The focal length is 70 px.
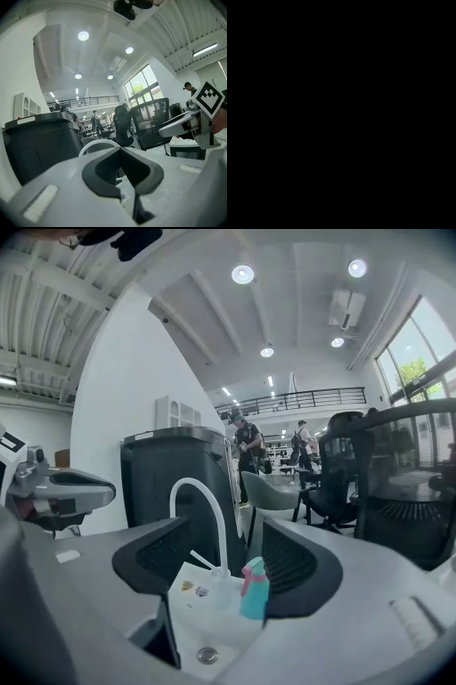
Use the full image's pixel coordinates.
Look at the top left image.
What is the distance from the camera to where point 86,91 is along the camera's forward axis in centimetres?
653.8

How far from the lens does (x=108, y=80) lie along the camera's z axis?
689.8 cm

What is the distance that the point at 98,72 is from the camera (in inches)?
218.91

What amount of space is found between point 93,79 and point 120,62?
3.365 meters

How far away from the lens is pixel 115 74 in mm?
5974

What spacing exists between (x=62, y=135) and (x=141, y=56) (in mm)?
5729

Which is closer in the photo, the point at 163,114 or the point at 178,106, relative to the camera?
the point at 163,114

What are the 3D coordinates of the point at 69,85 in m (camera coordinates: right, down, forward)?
(-4.219, -2.643, 5.626)

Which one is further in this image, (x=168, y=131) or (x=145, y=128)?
(x=145, y=128)

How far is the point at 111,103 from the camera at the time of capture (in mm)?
6804

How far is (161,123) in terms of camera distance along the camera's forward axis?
2.355 feet

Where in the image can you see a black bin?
(43, 146)

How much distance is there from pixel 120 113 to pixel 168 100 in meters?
0.799

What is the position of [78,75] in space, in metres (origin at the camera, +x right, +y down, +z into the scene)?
(-2.699, -2.885, 4.405)

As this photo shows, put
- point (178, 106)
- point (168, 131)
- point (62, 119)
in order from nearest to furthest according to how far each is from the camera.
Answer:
1. point (168, 131)
2. point (62, 119)
3. point (178, 106)

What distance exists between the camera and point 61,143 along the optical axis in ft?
1.130

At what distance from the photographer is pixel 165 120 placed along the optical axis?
27.72 inches

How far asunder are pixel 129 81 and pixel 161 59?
4669mm
